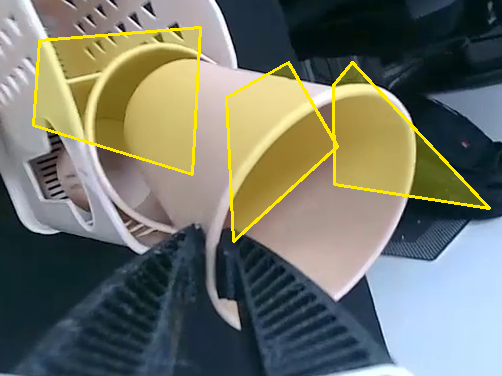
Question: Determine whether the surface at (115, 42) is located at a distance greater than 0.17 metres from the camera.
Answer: yep

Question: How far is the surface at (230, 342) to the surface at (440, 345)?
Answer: about 0.62 metres

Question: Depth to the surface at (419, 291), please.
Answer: about 0.95 metres

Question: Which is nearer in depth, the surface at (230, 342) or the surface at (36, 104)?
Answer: the surface at (36, 104)

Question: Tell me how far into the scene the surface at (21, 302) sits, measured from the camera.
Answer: about 0.29 metres

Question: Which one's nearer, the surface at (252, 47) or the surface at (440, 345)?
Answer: the surface at (252, 47)

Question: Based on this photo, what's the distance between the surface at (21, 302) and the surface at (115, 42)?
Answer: about 0.17 metres

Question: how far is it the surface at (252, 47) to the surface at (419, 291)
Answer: about 0.73 metres

